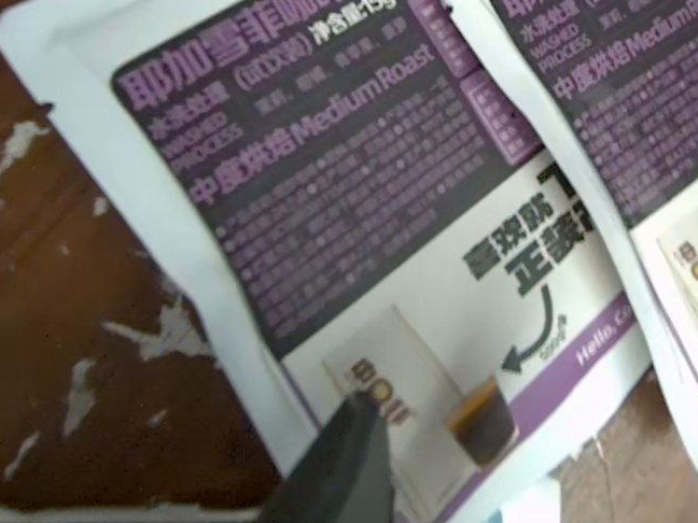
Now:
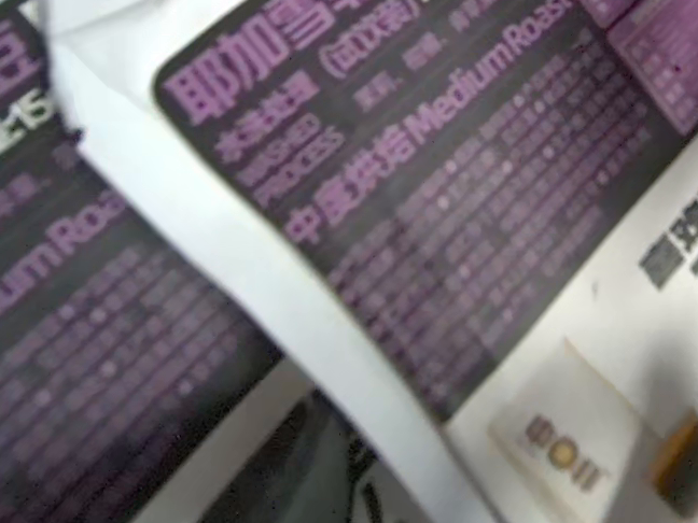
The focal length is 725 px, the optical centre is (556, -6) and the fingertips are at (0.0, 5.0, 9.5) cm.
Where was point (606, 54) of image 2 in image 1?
out of view
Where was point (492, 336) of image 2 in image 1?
[665, 184]
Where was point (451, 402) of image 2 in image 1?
[636, 217]
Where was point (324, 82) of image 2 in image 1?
[583, 7]
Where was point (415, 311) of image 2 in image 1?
[621, 155]
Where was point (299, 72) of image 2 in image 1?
out of view
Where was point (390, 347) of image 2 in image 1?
[604, 173]
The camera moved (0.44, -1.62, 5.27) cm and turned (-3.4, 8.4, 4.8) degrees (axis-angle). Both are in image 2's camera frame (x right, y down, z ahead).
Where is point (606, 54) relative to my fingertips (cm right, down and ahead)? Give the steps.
Match in image 1: out of view, so can't triangulate
Depth ≈ 11.7 cm
Right of the camera = (x - centre x) · depth / focal length = (606 - 556) · 11.7 / 725 = 0.8 cm
Down from the camera = (y - centre y) · depth / focal length = (54 - (-6)) · 11.7 / 725 = 1.0 cm
Offset = (right, down, depth) - fingertips = (0.8, 1.0, 11.7) - (0.0, 5.0, 9.5) = (0.8, -4.0, 2.2) cm
Between the fingers? no
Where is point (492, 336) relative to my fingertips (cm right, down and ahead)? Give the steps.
Match in image 1: (665, 184)
Lens distortion: small
Corrected for the turn = (665, 184) rotated by (3.4, -8.4, -4.8) degrees = (571, 131)
Shift in y = 131 - 336 = -205 px
Pixels from centre = 131 - (-6) = 137 px
Depth = (focal length · move down - pixels from centre · move ahead) / shift = (725 · (-1.62) - 137 · 5.27) / (-205) = (-1174.5 - 721.99) / (-205) = -1896.49 / (-205) = 9.3 cm
Right of the camera ≈ -0.8 cm
Down from the camera ≈ 4.0 cm
Offset = (right, down, depth) - fingertips = (-0.8, 4.0, 9.3) - (0.0, 5.0, 9.5) = (-0.8, -1.0, -0.2) cm
Between the fingers? maybe
